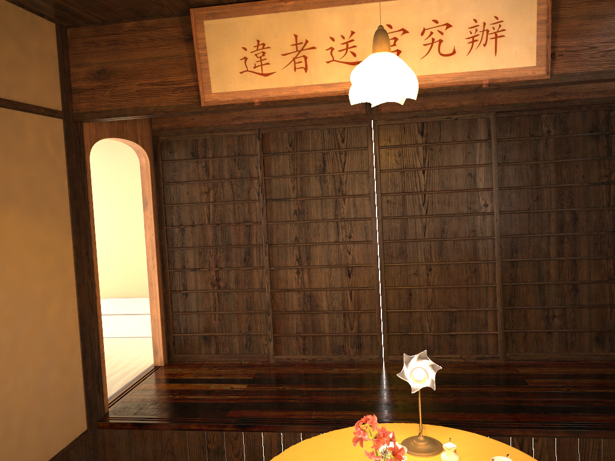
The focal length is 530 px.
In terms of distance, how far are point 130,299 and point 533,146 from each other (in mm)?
5876

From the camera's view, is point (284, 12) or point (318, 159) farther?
point (318, 159)

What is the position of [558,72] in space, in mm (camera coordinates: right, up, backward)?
(1413, 800, -2994)

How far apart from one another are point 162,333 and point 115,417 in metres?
1.07

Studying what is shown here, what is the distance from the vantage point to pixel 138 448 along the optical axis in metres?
3.53

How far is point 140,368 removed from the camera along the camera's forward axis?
4602 mm

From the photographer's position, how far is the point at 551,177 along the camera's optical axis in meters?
4.19

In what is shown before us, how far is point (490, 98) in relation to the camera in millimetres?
4156

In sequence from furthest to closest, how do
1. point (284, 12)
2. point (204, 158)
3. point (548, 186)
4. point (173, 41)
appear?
1. point (204, 158)
2. point (548, 186)
3. point (173, 41)
4. point (284, 12)

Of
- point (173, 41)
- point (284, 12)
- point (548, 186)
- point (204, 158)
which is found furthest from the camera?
point (204, 158)

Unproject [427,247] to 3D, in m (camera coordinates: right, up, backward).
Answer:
(0.97, -0.26, -4.32)

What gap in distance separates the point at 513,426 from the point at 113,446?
2574mm

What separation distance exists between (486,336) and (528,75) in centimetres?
220

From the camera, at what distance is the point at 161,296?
4643 millimetres

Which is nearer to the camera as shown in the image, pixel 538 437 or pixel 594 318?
pixel 538 437

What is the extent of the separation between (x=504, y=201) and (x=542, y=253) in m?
0.51

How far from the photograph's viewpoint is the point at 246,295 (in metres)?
4.63

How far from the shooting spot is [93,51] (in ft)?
11.2

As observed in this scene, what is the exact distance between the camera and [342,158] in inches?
173

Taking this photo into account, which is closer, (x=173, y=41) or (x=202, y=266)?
(x=173, y=41)

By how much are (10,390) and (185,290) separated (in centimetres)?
198

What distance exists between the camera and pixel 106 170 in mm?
7796

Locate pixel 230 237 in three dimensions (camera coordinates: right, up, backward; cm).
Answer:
(-66, -19, -462)
